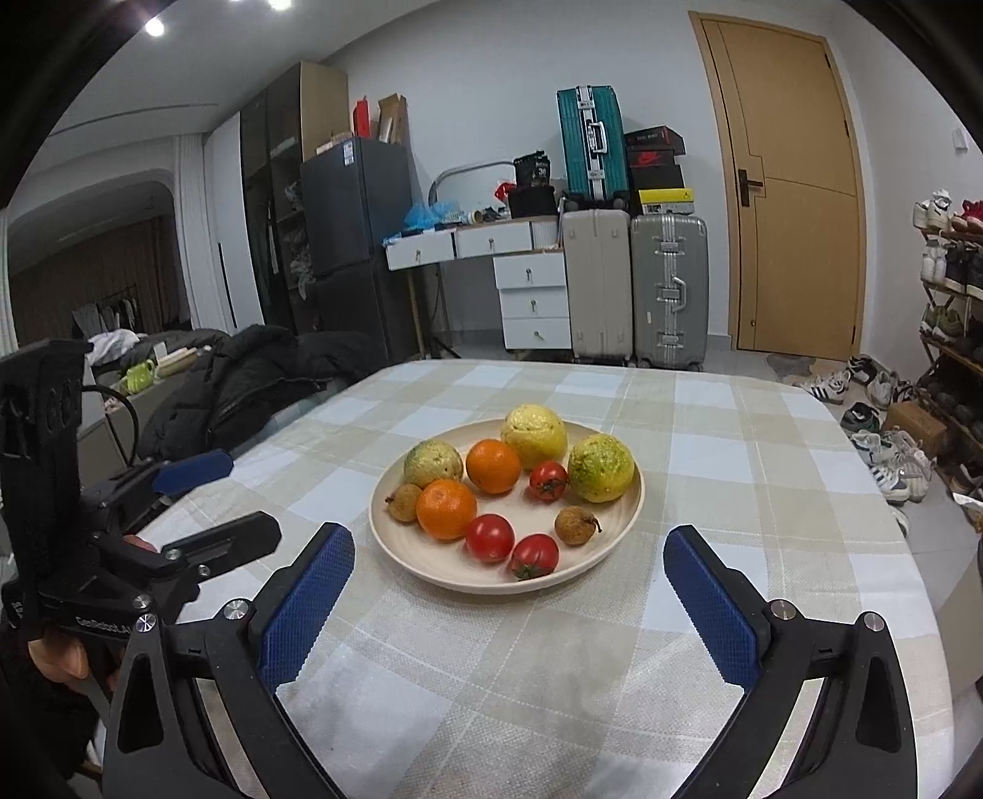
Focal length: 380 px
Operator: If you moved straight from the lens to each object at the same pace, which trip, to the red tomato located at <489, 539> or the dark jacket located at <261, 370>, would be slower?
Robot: The dark jacket
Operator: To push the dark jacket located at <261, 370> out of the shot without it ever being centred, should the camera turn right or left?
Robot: Right
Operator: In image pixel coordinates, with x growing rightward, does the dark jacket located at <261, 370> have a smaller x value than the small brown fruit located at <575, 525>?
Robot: Yes
